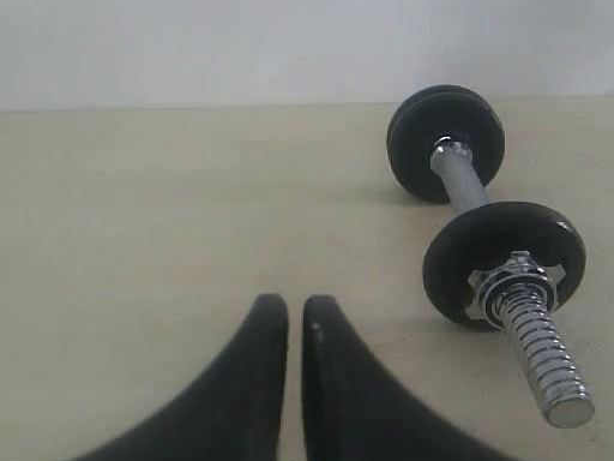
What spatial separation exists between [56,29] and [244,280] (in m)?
0.311

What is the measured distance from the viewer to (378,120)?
532 millimetres

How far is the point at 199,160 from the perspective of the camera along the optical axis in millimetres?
482

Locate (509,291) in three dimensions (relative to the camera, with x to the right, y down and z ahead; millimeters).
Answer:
(93, 28, 275)

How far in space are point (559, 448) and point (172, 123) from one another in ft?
1.344

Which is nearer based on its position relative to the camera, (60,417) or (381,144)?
(60,417)

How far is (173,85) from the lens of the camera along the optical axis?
0.542m

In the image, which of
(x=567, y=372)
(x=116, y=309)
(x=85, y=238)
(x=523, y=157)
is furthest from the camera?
(x=523, y=157)

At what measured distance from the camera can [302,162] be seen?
476 millimetres

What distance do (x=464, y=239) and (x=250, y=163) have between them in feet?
0.772

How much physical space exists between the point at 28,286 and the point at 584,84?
0.505m

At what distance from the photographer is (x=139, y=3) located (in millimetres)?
497

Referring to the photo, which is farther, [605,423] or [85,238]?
[85,238]

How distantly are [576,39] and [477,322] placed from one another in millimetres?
355

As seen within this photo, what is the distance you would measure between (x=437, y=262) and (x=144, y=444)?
23.3 cm

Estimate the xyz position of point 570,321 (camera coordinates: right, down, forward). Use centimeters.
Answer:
(14.4, 4.9, 33.0)

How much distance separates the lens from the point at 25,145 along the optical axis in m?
0.508

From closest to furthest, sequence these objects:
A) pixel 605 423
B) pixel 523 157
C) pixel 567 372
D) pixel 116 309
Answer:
1. pixel 567 372
2. pixel 605 423
3. pixel 116 309
4. pixel 523 157

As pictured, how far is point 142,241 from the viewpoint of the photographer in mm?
393

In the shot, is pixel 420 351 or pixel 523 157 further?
pixel 523 157

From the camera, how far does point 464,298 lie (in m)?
0.292

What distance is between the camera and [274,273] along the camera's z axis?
0.363m

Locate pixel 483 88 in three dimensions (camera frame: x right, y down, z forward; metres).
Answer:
(0.168, -0.135, 0.557)
